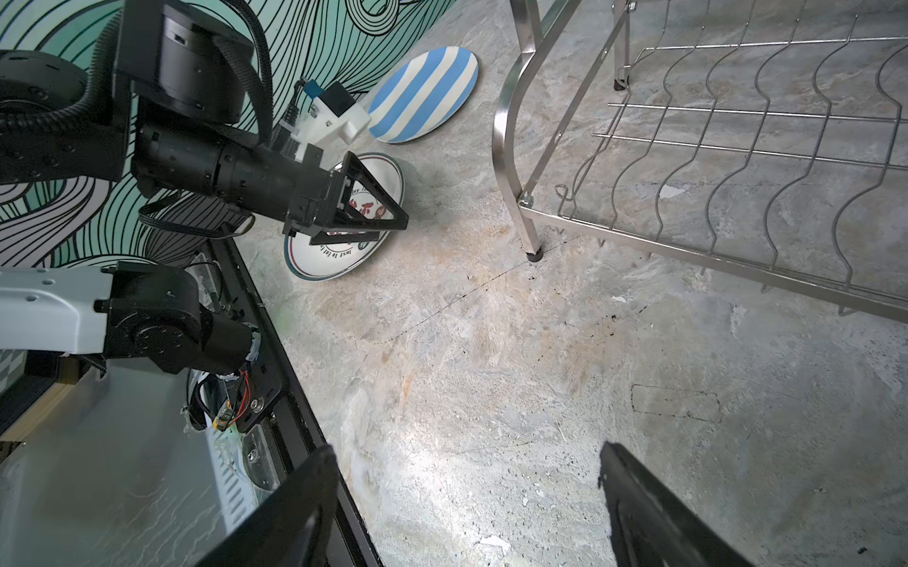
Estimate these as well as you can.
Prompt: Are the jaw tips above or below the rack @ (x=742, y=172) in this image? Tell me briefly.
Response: In the image, the jaw tips are below the rack @ (x=742, y=172).

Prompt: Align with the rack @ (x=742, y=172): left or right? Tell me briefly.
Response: Should be right.

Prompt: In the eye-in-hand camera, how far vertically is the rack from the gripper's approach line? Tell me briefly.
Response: Nudge it 1.6 inches up.

